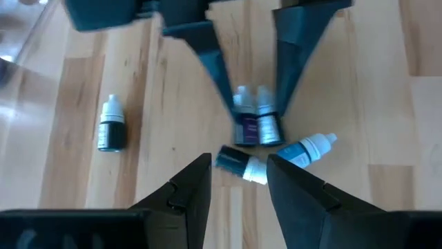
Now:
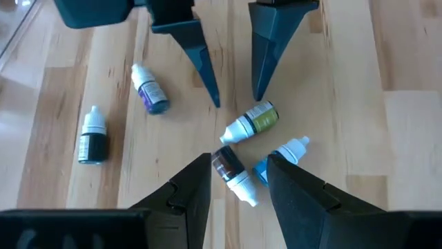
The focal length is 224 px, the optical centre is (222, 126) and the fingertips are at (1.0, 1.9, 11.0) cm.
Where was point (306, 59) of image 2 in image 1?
[328, 49]
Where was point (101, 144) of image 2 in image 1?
[119, 132]
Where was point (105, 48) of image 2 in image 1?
[121, 38]
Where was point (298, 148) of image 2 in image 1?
[323, 143]
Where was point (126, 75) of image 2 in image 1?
[142, 64]
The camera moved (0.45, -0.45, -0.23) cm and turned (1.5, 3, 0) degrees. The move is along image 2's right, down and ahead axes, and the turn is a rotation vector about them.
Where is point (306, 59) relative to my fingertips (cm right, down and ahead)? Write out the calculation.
In image 1: (328, 49)
Lens distortion: small
Without the rotation = (328, 49) rotated by (-1.5, -3, 0) degrees = (313, 57)
Disparity in x = 313 - 306 = 7 px, too small to triangulate
Depth: about 20.1 cm
Right of the camera = (x - centre x) * depth / focal length = (306 - 222) * 20.1 / 224 = 7.5 cm
Down from the camera = (y - centre y) * depth / focal length = (59 - 126) * 20.1 / 224 = -6.0 cm
Offset = (right, down, depth) - fingertips = (7.5, -6.0, 20.1) - (1.0, 1.9, 11.0) = (6.5, -7.9, 9.1) cm
If I closed now, would that point be between the fingertips? no
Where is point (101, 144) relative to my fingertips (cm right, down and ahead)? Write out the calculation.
In image 1: (119, 132)
Lens distortion: small
Without the rotation = (119, 132) rotated by (-1.5, -3, 0) degrees = (104, 138)
Disparity in y = 138 - 144 = -6 px, too small to triangulate
Depth: about 18.3 cm
Right of the camera = (x - centre x) * depth / focal length = (101 - 222) * 18.3 / 224 = -9.9 cm
Down from the camera = (y - centre y) * depth / focal length = (144 - 126) * 18.3 / 224 = 1.5 cm
Offset = (right, down, depth) - fingertips = (-9.9, 1.5, 18.3) - (1.0, 1.9, 11.0) = (-10.9, -0.4, 7.3) cm
If I closed now, would that point be between the fingertips? no
